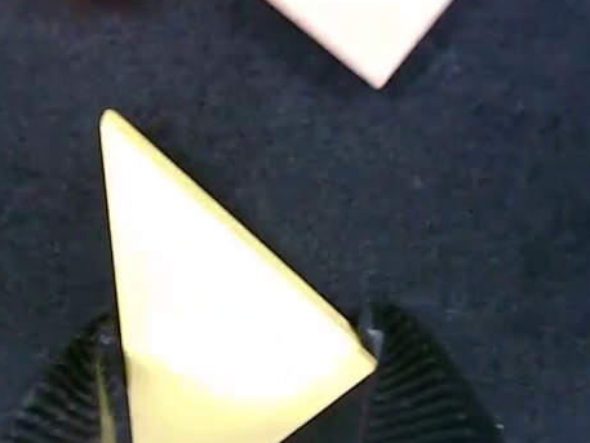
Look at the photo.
Prompt: So how much further back is the point at (x=35, y=348) than the point at (x=424, y=438), then (meters)? Round it.
Response: 0.03 metres

Prompt: Taking depth into account, what's the distance between the point at (x=103, y=190) and the point at (x=35, y=348) (meters)? Round it.
Response: 0.04 metres

Prompt: Depth estimate for the point at (x=198, y=129), please. In meters, please. Round it.
Response: 0.10 metres

Prompt: depth from camera for the point at (x=393, y=169)
In meters, please. Round it.
Response: 0.11 metres

Prompt: If I'm looking through this camera, how far away is the point at (x=103, y=190) (meters)? Round it.
Response: 0.10 metres

